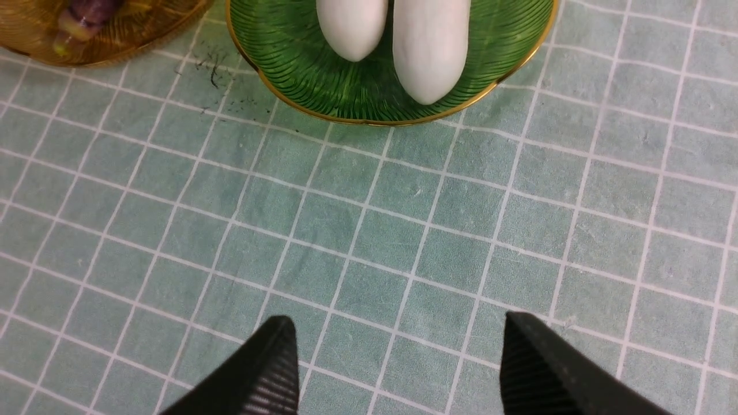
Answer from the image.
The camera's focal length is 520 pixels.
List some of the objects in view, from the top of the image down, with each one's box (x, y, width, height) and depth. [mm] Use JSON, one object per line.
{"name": "green glass bowl", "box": [226, 0, 333, 126], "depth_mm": 436}
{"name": "amber glass bowl", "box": [0, 0, 213, 67], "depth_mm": 468}
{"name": "white eggplant", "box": [393, 0, 78, 105], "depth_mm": 367}

